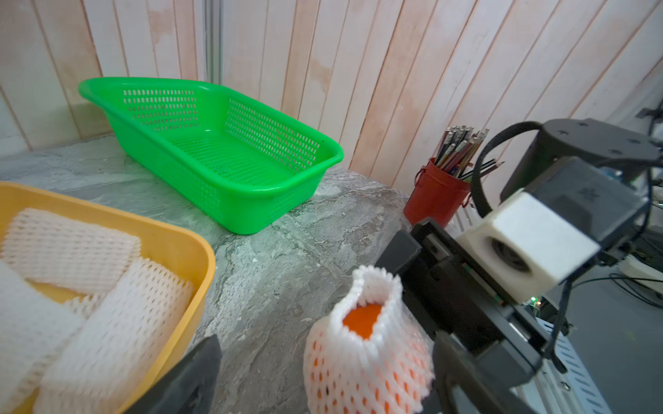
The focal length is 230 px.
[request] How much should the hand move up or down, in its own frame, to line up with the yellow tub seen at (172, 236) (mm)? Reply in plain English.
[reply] The TCP, moving up or down in the tool frame to center on the yellow tub seen at (172, 236), needs to go 31 millimetres down.
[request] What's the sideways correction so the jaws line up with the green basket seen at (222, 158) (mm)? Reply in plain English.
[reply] Measured sideways from the fingers, the position of the green basket seen at (222, 158) is 204 millimetres left.
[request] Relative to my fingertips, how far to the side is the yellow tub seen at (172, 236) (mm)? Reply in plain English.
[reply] Relative to the jaws, the side-to-side position of the yellow tub seen at (172, 236) is 145 millimetres left.
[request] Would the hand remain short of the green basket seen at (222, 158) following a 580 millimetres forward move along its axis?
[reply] no
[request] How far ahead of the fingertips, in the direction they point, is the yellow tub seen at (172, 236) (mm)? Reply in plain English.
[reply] Along the tool axis, the yellow tub seen at (172, 236) sits beyond the tool tip by 123 millimetres.
